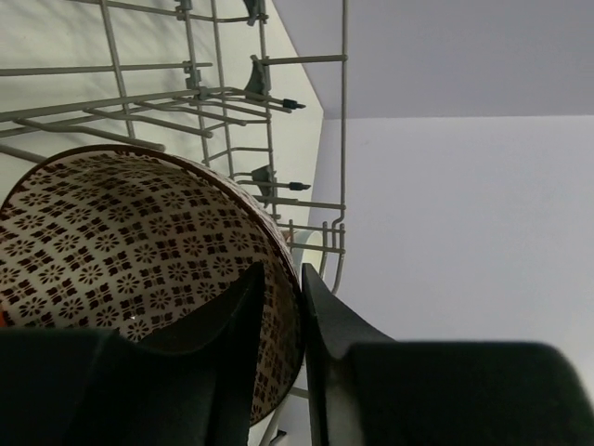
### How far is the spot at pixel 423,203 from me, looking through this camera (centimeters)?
Estimated at 76.3 centimeters.

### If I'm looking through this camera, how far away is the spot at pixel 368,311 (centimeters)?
I'd estimate 74.9 centimeters.

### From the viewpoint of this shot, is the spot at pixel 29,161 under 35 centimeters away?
Yes

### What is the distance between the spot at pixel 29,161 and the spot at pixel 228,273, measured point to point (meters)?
Somewhere around 0.156 meters.

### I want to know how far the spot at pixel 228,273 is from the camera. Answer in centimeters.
About 17.6 centimeters.

